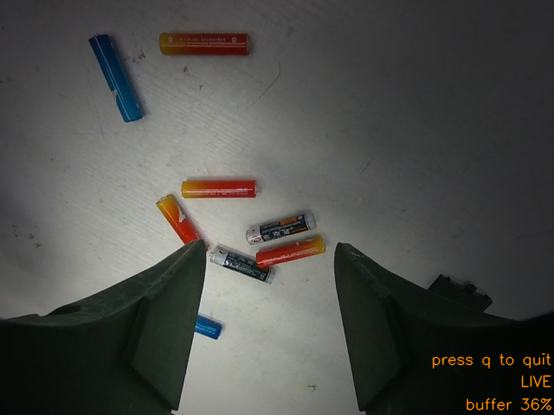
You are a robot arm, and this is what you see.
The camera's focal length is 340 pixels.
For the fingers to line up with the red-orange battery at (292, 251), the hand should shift 1.3cm right.
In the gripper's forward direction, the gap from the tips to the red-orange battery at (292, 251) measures 3.1cm.
